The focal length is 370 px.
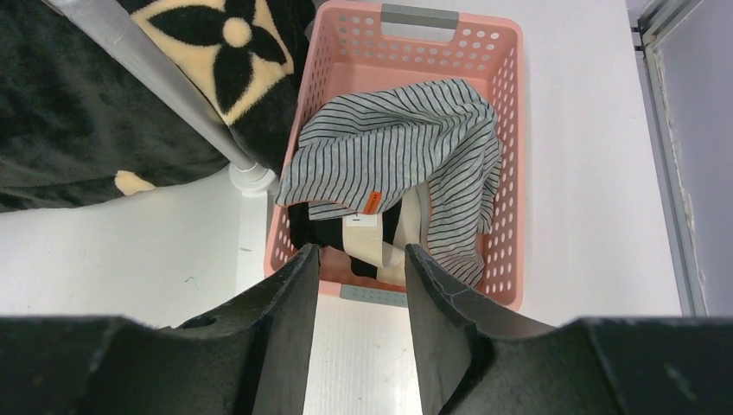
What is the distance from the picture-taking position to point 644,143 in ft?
1.39

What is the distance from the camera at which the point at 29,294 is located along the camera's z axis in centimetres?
38.7

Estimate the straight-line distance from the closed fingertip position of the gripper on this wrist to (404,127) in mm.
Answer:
187

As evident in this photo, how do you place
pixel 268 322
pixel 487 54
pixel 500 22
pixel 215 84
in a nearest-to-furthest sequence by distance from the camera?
pixel 268 322
pixel 215 84
pixel 500 22
pixel 487 54

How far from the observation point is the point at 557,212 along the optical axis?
1.319ft

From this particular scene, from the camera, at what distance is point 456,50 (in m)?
0.41

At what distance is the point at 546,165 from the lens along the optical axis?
41.8 centimetres

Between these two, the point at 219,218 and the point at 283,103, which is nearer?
the point at 283,103

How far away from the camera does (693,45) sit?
1.485 ft

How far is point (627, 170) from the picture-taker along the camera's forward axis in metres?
0.41

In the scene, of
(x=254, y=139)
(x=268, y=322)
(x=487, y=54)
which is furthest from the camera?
(x=487, y=54)

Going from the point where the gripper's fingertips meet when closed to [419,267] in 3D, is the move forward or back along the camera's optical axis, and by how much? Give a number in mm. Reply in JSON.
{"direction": "back", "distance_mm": 37}

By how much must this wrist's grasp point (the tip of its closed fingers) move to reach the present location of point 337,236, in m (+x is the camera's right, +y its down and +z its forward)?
(-0.022, 0.008, 0.181)

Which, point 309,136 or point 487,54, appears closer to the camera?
point 309,136

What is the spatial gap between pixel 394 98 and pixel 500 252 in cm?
16.7

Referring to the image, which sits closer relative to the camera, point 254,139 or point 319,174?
point 319,174

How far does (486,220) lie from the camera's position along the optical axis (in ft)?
1.18

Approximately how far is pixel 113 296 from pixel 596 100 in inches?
22.97

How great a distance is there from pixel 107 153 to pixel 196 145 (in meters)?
0.08

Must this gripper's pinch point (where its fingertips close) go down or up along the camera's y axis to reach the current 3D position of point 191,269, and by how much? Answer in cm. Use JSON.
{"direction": "down", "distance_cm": 4.7}

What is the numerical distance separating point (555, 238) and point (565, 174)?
0.250 ft

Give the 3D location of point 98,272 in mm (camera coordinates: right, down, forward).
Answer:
(-282, 68, 393)

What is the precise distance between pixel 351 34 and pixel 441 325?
402 mm

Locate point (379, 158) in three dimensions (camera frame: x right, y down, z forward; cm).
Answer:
(1.1, -4.0, 30.1)

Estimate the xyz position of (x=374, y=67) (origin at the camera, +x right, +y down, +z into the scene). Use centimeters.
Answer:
(1.2, -17.3, 45.5)

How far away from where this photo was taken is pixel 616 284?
37.8cm

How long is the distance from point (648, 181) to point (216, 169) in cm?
47.3
